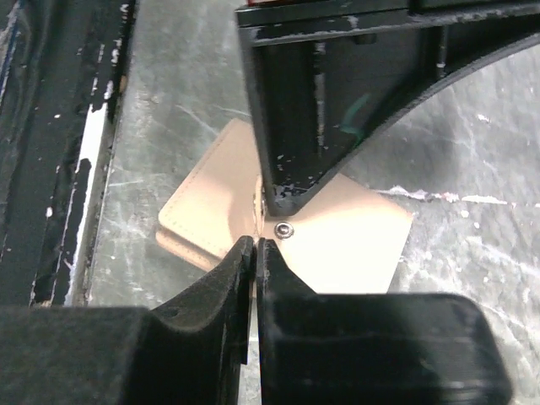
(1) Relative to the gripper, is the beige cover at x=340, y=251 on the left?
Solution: No.
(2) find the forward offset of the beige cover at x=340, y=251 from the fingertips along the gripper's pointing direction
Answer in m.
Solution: Approximately 0.009 m.
